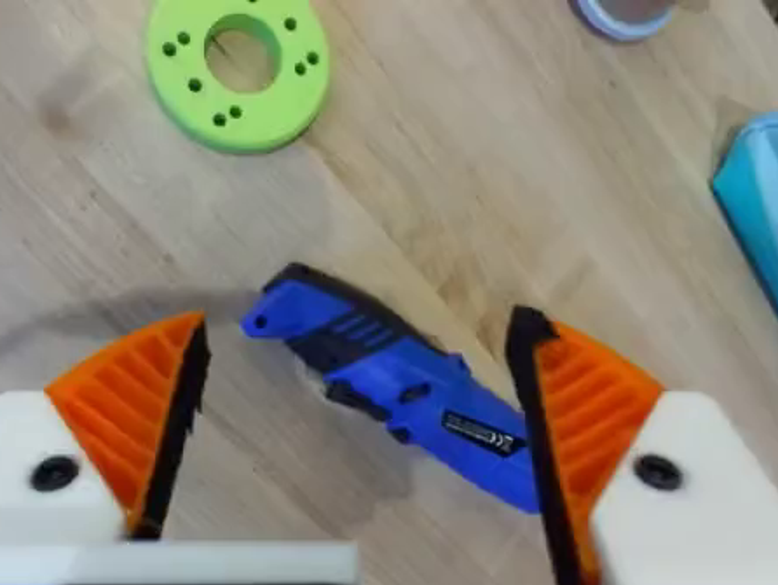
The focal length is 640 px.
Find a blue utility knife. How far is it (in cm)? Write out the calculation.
Position in the image: (393, 388)
Opposite edges: (384, 424), (436, 348)
Span in pixels = √((436 − 384)² + (424 − 348)²) = 92 px
Actual span ≈ 4.3 cm
Distance from the camera = focal length × actual span / span in pixels = 640 × 4.3 / 92 = 29.9 cm
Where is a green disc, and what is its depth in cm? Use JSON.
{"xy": [236, 72], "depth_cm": 32.1}
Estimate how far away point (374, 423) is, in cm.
35.1
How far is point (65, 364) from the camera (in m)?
0.300
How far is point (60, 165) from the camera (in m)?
0.298
